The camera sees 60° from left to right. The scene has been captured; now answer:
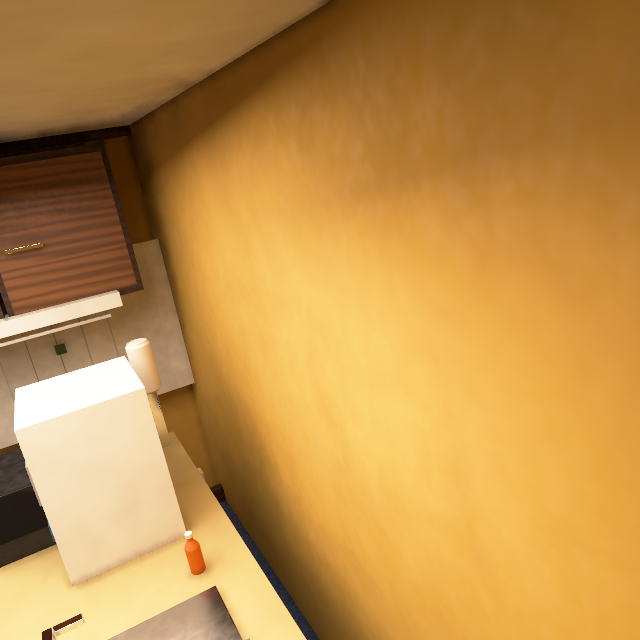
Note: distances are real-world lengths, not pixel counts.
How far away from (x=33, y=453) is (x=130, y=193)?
2023 mm

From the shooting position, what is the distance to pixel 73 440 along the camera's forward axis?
84.20 inches

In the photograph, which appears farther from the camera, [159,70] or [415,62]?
[159,70]

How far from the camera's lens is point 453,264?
1082 millimetres

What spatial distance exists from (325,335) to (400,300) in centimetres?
47.0

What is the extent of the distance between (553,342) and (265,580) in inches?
64.41

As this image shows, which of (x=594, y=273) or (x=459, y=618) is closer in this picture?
(x=594, y=273)

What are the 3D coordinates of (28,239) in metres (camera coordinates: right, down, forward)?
(-1.507, -0.416, 2.876)

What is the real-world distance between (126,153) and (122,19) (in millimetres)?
2680

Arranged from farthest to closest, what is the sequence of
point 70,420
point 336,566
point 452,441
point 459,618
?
point 336,566 > point 70,420 > point 459,618 > point 452,441

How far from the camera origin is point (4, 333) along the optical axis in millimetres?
2838

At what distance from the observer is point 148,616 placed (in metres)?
2.04

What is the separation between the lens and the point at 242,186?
1.98 metres

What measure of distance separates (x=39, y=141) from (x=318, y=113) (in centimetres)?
246.8

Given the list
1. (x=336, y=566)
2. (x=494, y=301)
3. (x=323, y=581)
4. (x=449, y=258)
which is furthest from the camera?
(x=323, y=581)

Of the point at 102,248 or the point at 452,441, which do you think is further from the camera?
the point at 102,248

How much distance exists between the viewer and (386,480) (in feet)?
5.34

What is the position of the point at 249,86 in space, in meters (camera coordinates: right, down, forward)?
(-0.213, -0.706, 1.682)

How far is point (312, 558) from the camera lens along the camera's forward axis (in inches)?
100.75

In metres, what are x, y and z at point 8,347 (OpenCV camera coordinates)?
(-1.841, 0.162, 3.286)

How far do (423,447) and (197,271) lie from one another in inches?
73.85

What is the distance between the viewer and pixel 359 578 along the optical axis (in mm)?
2074

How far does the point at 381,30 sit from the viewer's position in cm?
107.2
